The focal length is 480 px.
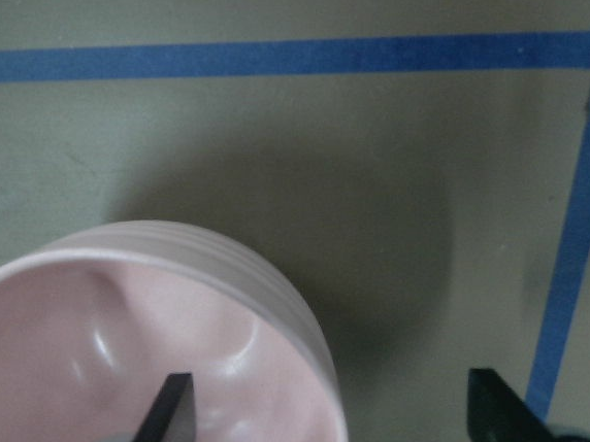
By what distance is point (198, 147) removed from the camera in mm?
159

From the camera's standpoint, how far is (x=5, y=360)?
0.513 feet

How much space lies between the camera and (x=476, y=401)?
0.14 meters

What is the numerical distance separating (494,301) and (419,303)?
2.6cm

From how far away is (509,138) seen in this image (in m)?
0.15

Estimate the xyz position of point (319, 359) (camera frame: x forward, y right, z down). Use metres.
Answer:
(0.122, 0.006, 0.035)

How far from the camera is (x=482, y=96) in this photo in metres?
0.14

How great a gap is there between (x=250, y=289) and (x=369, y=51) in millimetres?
77

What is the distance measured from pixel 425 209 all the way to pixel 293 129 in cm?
5.1

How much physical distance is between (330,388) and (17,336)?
107 millimetres

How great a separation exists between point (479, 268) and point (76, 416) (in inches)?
6.16

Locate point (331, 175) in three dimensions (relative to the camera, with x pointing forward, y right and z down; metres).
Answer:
(0.158, 0.012, -0.015)

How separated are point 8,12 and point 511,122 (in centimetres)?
15.8

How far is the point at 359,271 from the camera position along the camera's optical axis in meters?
0.17

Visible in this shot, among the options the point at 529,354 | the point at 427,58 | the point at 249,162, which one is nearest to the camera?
the point at 427,58

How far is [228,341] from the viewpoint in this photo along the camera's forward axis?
0.619 feet

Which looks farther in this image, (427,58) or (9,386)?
(9,386)

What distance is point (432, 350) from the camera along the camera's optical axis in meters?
0.18

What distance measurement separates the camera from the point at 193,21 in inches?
5.57

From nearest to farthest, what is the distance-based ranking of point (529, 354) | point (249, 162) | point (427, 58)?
point (427, 58) < point (249, 162) < point (529, 354)

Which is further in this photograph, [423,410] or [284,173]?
[423,410]

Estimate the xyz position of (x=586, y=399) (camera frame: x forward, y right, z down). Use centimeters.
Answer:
(18.7, 11.3, 6.9)

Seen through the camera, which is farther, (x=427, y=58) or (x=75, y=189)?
(x=75, y=189)
